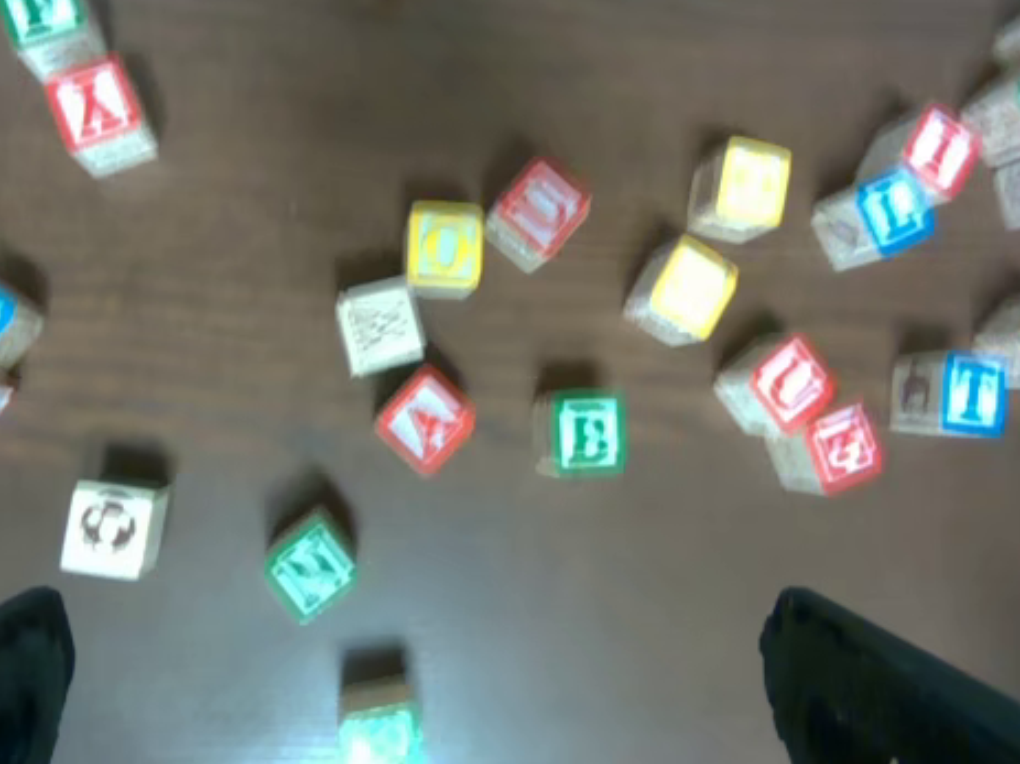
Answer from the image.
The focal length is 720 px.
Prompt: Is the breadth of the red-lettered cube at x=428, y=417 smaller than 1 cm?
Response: No

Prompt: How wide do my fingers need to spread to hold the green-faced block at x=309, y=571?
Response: About 3 cm

